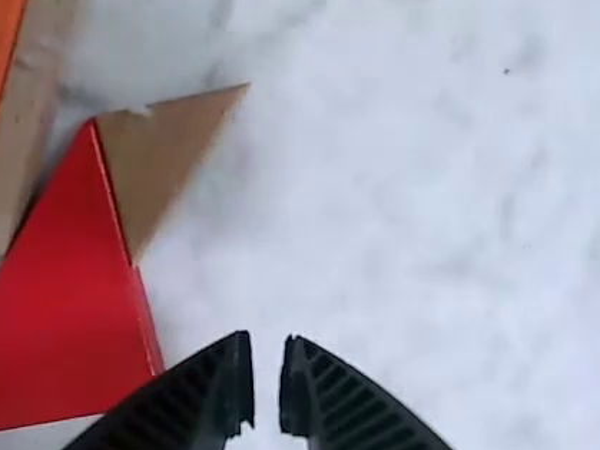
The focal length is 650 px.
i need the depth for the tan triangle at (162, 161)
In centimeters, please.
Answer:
Approx. 14.1 centimetres.
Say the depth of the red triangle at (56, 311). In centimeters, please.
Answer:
Approx. 14.6 centimetres.
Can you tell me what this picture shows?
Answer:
A dark ribbed gripper is over a pale, marbled surface, with a red piece, a tan triangular flap and part of a brown strip on the left.
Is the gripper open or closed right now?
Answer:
It is slightly open, with a narrow gap between the fingertips.
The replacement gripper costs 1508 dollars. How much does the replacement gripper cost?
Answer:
It costs 1508 dollars.
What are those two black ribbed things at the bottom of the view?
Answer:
The gripper's fingers
